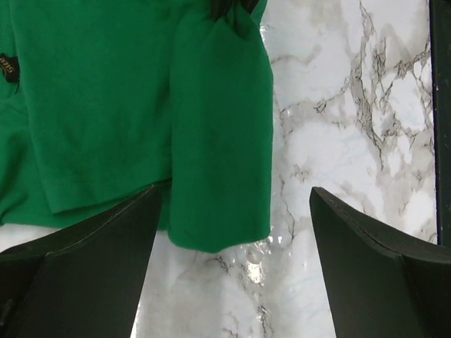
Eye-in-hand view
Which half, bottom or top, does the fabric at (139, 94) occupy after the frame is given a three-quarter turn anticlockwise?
top

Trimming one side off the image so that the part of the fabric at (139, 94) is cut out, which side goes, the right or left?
left

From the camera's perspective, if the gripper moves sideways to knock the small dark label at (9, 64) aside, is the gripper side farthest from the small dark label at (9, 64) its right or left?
right

